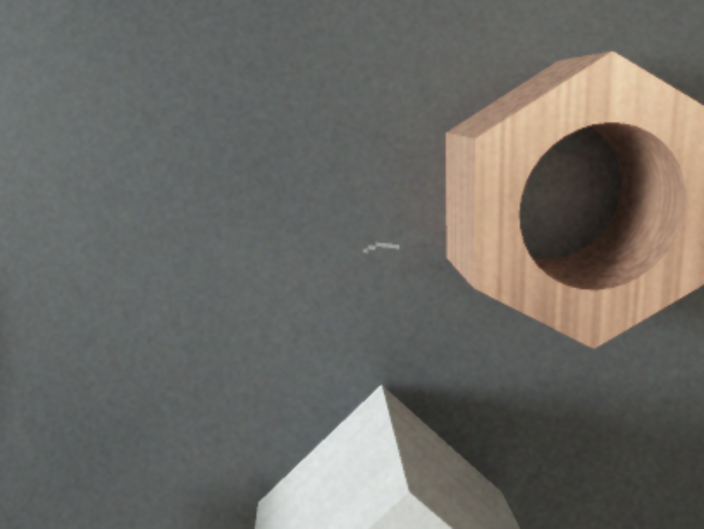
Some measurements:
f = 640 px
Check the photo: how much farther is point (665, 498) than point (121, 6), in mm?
It's 25mm farther away.

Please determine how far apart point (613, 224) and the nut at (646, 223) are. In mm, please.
Looks like 8mm.

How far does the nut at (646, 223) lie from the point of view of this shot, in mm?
The depth is 89mm.

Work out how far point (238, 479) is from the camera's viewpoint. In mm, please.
About 105mm.

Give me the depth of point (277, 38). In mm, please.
The camera is 89mm from point (277, 38).

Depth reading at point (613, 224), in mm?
Somewhere near 97mm.

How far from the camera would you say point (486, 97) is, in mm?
That's 92mm.

